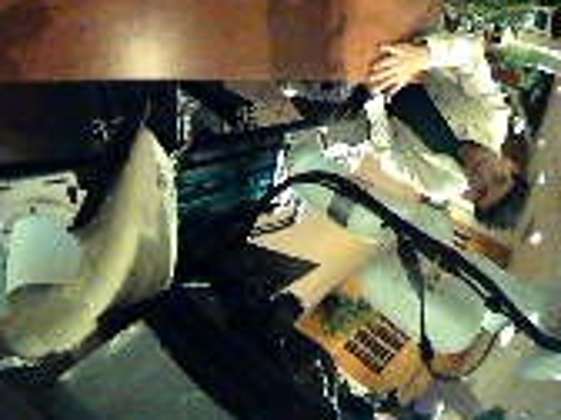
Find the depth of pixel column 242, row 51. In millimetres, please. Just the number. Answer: 242
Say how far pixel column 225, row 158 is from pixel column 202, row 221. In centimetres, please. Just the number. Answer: 12.6
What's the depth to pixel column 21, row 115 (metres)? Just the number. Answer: 0.550
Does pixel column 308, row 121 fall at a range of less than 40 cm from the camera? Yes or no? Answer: No
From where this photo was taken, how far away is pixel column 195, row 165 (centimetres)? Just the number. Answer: 36.8
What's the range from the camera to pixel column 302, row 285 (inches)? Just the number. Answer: 136.5
